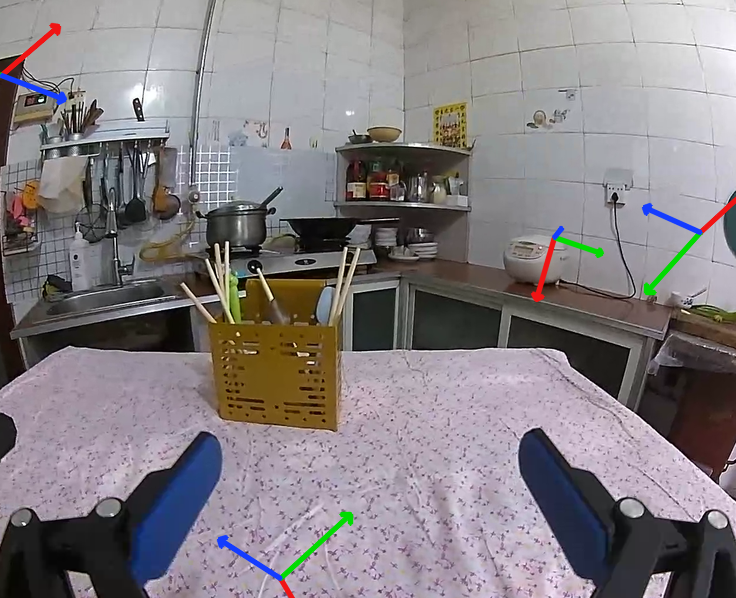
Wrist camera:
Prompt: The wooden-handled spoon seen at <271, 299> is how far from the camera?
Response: 45 cm

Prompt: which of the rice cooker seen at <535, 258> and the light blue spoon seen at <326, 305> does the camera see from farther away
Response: The rice cooker

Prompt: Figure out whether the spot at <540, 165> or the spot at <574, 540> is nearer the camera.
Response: The spot at <574, 540>

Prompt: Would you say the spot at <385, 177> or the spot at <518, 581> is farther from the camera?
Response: The spot at <385, 177>

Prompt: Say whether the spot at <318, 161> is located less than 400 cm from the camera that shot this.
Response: Yes

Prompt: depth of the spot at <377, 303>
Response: 157 cm

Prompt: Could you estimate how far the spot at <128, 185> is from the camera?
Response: 123 cm

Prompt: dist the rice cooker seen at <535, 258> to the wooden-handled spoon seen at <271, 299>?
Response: 120 cm

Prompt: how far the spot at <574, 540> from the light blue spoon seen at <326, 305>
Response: 40 cm

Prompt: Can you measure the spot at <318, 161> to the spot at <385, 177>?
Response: 38 cm

